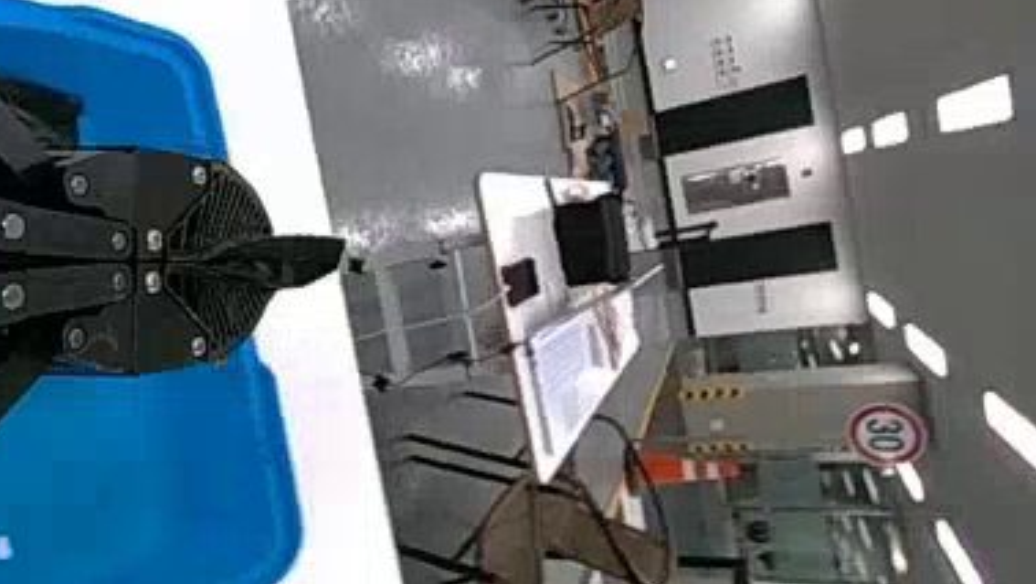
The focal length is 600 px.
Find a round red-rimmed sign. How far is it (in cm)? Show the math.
Pixel: (886, 434)
Edge pixels: (888, 404), (888, 467)
Span in the image = 467 - 404 = 63 px
True span ~ 46.5 cm
Depth = focal length * true span / span in the image = 600 * 46.5 / 63 = 442.9 cm
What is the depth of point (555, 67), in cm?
447.2
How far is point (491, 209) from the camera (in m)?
1.10
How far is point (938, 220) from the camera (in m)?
4.99
